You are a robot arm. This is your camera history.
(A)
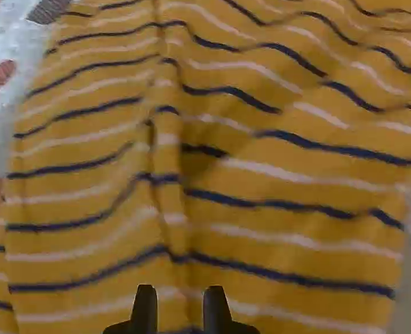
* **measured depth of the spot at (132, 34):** 27.8 cm
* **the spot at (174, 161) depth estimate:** 18.2 cm
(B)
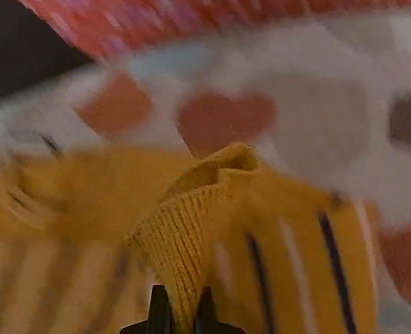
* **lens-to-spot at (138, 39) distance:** 39.8 cm
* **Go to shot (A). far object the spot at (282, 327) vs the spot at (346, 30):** the spot at (346, 30)
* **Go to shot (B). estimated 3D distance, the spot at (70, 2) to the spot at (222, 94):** 21.3 cm
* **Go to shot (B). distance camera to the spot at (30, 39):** 38.4 cm
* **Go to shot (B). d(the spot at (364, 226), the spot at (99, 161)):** 20.0 cm
